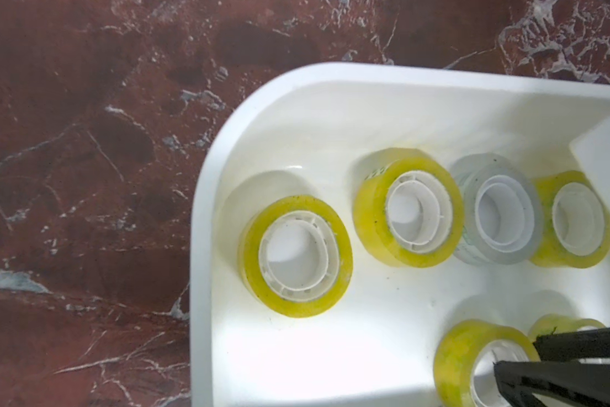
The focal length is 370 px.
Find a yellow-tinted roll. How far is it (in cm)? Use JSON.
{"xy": [418, 243], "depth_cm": 17.6}
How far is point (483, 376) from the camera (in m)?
0.182
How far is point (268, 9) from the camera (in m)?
0.185
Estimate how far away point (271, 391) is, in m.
0.167
